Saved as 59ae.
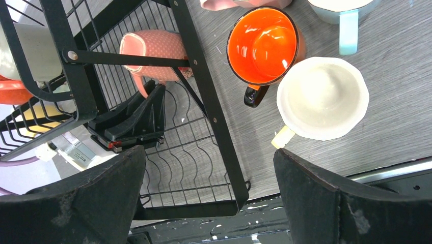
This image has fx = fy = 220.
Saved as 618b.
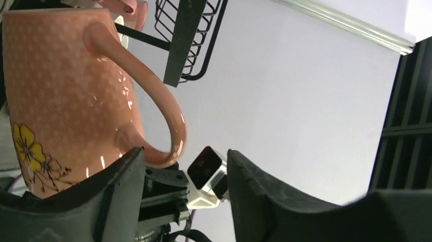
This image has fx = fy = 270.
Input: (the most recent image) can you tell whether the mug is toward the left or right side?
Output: Left
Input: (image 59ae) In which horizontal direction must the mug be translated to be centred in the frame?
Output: Left
